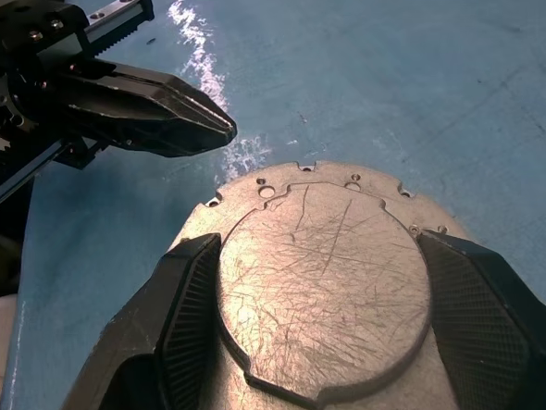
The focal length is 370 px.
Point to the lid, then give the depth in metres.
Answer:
(324,279), 0.092 metres

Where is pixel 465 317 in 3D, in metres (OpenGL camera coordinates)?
(0.041, -0.024, -0.077)

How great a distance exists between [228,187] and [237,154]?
83 millimetres

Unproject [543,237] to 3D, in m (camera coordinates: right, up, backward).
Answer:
(0.110, -0.013, -0.146)

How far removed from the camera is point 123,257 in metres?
0.174

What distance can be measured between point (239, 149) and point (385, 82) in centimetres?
9.4

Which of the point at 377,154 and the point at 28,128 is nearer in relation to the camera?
the point at 28,128

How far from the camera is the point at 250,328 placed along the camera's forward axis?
0.278 feet

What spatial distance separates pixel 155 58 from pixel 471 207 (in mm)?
233

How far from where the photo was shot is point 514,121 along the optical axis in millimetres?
181

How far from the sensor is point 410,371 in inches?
3.23

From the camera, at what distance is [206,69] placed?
0.825 ft

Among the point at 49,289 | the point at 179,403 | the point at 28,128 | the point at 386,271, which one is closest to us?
the point at 179,403

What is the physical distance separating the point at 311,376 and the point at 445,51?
21.4 cm

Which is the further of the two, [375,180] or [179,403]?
[375,180]

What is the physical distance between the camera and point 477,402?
7.2cm

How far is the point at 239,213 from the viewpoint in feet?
0.369

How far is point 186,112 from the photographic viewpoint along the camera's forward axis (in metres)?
0.132
